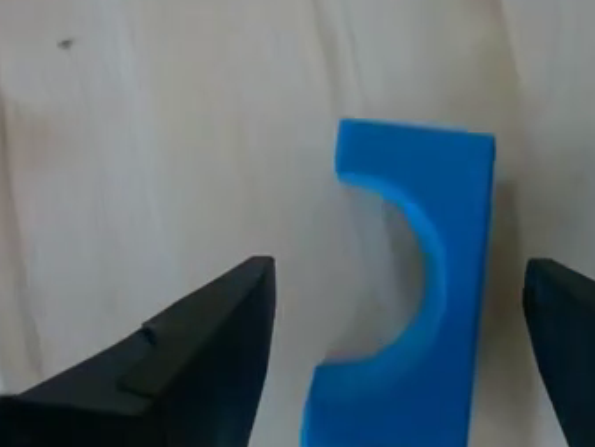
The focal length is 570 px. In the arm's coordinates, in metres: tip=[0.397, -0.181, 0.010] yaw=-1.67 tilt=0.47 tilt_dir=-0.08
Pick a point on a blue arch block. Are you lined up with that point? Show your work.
Blue arch block: at (458, 281)
Where the gripper would land: (405, 282)
Offset right in the image ≈ 0.008 m
Offset up in the image ≈ 0.001 m
Image right, in the arm's axes = (cos(yaw), sin(yaw)) = (cos(-1.67), sin(-1.67)) = (-0.099, -0.995)
Image up, in the arm's axes = (-sin(yaw), cos(yaw)) = (0.995, -0.099)
Move = offset right × image right + offset up × image up = 0.008 × (-0.099, -0.995) + 0.001 × (0.995, -0.099) = (0.000, -0.008) m
Target = tip + move = (0.397, -0.181) + (0.000, -0.008) = (0.397, -0.189) m
Length of the move = √(0.000² + (-0.008)²) = 0.008 m
Lined up (within 0.02 m)? 0.008 < 0.02, so yes
